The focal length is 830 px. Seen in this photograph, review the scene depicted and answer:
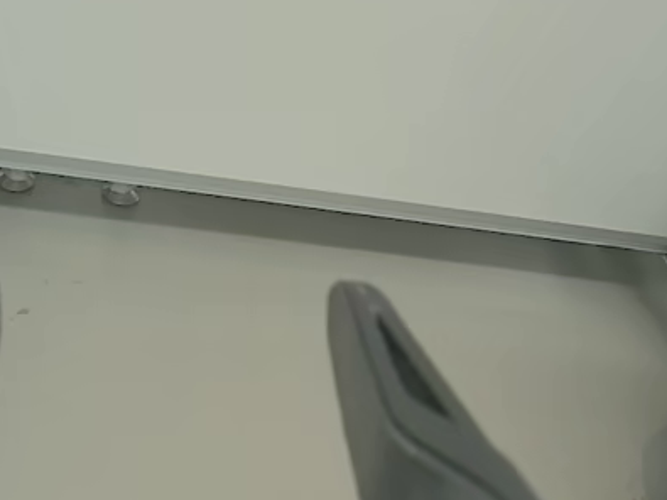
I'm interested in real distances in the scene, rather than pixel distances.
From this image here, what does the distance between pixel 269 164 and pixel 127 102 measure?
14.1 cm

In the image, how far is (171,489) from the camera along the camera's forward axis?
0.583 metres

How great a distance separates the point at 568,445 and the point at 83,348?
410 mm

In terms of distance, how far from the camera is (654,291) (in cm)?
95.6

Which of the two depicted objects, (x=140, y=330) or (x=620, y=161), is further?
(x=620, y=161)

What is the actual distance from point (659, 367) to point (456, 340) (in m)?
0.203

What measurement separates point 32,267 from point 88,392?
0.143 m

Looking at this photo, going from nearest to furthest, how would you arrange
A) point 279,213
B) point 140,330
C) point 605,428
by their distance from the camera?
1. point 140,330
2. point 605,428
3. point 279,213

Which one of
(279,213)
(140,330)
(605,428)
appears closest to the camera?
(140,330)

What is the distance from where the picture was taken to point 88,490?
0.558 m

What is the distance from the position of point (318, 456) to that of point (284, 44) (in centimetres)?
32.4

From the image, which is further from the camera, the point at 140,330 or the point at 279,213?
the point at 279,213

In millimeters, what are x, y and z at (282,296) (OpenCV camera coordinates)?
(-46, 42, 770)

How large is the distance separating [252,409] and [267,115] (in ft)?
0.810

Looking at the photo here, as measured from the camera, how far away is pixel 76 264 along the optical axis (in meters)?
0.715

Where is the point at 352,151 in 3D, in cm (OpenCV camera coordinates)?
(1.5, -8.8, 75.5)

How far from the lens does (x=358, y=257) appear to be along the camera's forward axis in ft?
2.775

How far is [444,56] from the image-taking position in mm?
709

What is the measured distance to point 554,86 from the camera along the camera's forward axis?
75.0 cm

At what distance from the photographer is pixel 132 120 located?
0.687 meters

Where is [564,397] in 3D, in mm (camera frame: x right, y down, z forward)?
(198, 130, 787)

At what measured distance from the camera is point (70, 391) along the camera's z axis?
61.3cm
